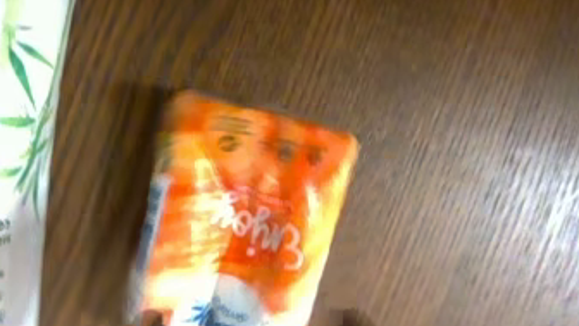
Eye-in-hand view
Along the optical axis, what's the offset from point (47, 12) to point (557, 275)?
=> Approx. 69 mm
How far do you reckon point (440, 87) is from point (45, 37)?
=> Approx. 127 mm
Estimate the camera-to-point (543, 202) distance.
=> Approx. 204 mm
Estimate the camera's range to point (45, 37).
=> Approx. 138 mm
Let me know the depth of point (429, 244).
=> Approx. 197 mm
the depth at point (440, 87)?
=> Approx. 195 mm
